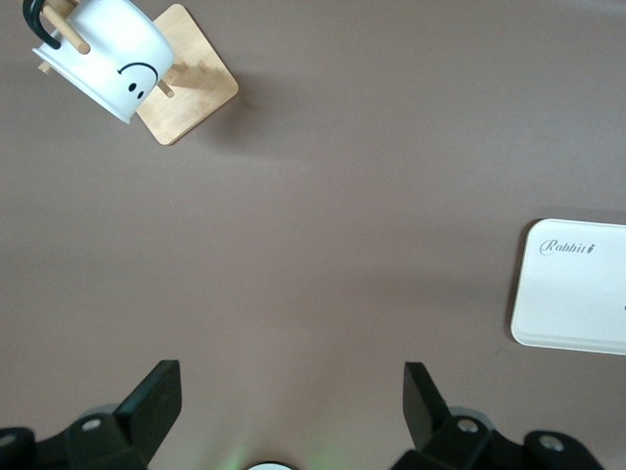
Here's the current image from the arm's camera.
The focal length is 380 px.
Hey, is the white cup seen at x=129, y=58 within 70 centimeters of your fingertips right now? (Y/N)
Y.
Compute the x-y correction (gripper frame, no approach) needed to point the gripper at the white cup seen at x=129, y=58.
Left 16.0 centimeters, up 21.1 centimeters.
